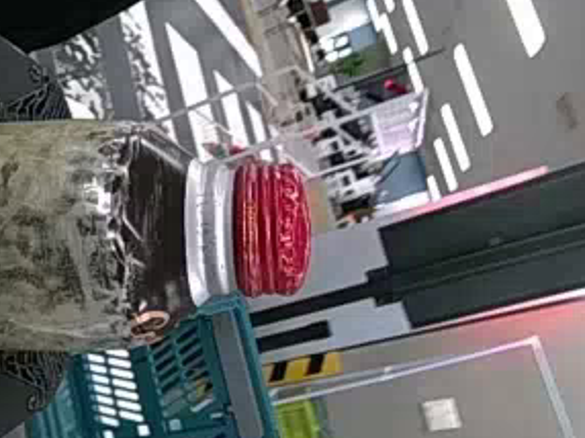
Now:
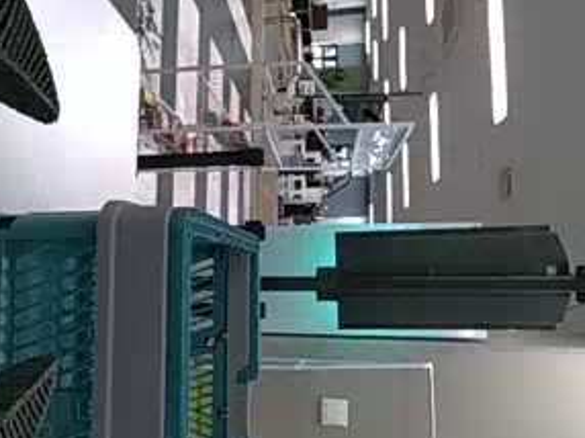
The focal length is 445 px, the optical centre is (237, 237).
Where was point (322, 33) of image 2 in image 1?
[327, 26]
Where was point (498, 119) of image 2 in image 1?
[533, 50]
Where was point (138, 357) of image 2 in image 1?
out of view
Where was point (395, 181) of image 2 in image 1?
[446, 146]
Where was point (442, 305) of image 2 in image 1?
[520, 275]
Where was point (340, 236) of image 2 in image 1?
[384, 231]
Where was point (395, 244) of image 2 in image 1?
[446, 223]
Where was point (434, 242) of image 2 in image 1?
[489, 208]
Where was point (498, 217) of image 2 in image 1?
[569, 152]
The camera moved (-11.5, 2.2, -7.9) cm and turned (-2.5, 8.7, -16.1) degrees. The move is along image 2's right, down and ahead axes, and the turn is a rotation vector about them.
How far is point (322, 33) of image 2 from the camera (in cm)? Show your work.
In image 1: (327, 26)
Lens distortion: small
With the camera's turn undone = (327, 26) rotated by (2.5, -8.7, 16.1) degrees = (317, 32)
Parallax in x = 317 - 322 = -5 px, too small to triangulate
Depth: about 632.2 cm
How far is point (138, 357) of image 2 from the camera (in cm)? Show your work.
In image 1: out of view, so can't triangulate
Depth: about 27.8 cm
